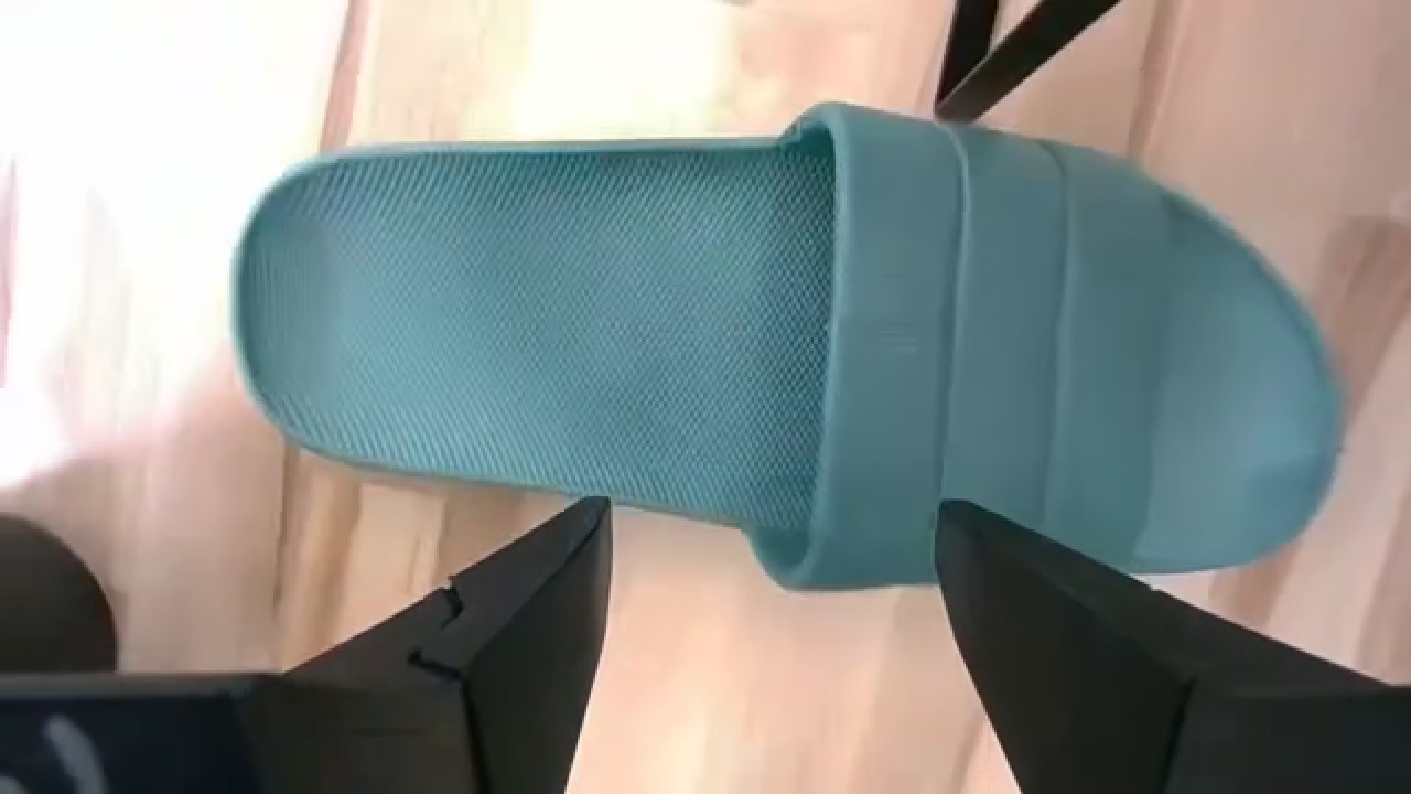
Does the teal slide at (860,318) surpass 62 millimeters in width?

Yep.

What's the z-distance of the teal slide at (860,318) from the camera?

About 13.7 centimeters from the camera.

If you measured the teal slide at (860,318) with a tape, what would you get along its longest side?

I'd guess 26.0 centimeters.

